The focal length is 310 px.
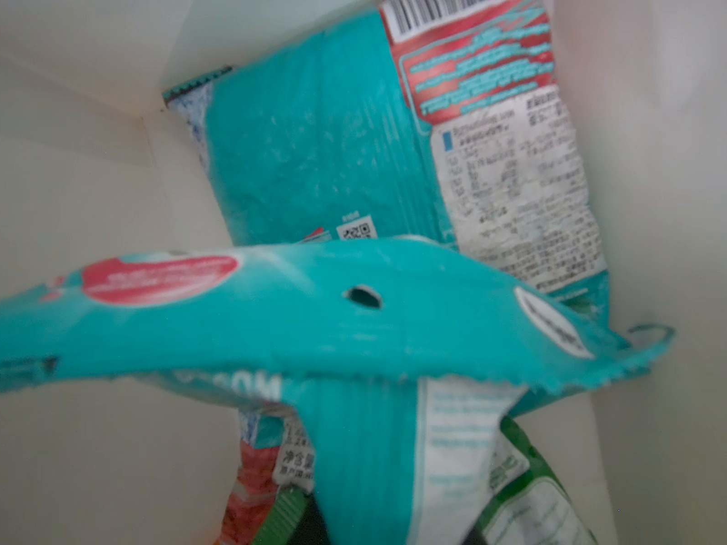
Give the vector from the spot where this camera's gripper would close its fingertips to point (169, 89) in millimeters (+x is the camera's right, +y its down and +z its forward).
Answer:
(-66, -105, 7)

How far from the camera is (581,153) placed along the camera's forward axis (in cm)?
7.8

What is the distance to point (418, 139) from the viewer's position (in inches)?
3.09

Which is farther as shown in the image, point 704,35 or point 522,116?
point 522,116

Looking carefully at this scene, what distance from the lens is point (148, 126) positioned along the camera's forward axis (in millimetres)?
106

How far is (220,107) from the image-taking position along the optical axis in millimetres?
91

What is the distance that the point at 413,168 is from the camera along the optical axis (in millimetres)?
80

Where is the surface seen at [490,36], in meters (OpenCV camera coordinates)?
(0.031, -0.054, 0.072)

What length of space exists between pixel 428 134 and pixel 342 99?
2.5cm

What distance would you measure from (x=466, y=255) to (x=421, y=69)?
0.046m

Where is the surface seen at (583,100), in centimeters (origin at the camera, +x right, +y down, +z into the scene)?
(5.6, -4.1, 7.4)

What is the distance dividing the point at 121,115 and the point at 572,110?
0.137 meters

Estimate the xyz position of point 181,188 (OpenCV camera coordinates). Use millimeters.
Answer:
(-62, -27, 109)

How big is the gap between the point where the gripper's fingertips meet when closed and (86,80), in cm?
14.2

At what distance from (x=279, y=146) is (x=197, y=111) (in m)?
0.029

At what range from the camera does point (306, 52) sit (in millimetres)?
84

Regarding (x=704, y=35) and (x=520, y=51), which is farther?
(x=520, y=51)

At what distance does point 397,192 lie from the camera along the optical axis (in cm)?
8.2

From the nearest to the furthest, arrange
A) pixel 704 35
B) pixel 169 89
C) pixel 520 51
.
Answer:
pixel 704 35, pixel 520 51, pixel 169 89

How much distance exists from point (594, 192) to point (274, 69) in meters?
0.093

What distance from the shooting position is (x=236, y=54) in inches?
3.66

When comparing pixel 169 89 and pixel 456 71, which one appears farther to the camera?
pixel 169 89

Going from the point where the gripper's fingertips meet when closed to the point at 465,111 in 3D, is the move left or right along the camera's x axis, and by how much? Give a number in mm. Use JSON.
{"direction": "right", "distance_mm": 20}

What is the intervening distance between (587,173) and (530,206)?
0.019 meters

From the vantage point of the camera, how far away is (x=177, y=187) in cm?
10.9

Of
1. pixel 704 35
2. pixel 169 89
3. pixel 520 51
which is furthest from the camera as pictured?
pixel 169 89
